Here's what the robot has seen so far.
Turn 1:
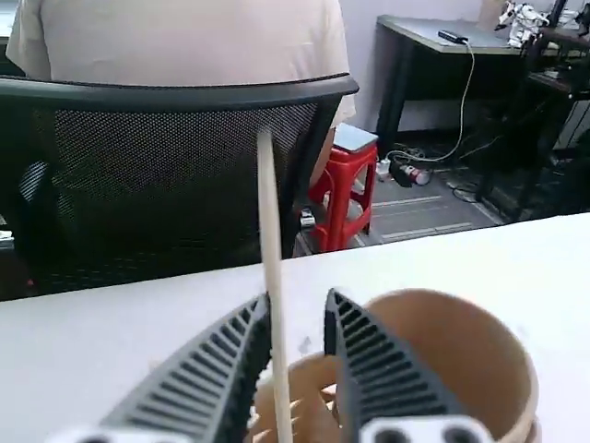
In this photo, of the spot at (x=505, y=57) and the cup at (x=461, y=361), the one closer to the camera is the cup at (x=461, y=361).
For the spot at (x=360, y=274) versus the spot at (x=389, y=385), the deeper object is the spot at (x=360, y=274).
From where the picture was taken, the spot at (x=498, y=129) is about 1.9 m away.
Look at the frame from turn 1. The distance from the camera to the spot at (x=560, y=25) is 1.6 m.
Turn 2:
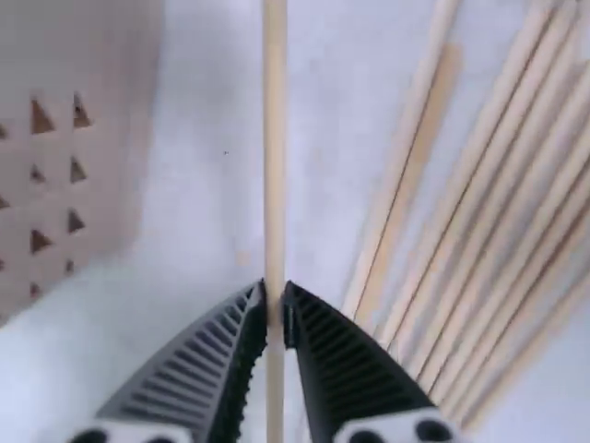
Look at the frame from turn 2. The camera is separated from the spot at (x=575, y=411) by 0.2 m.
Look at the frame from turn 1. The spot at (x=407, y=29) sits 1.8 m from the camera.
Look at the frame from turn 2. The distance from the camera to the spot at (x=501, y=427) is 0.2 m.
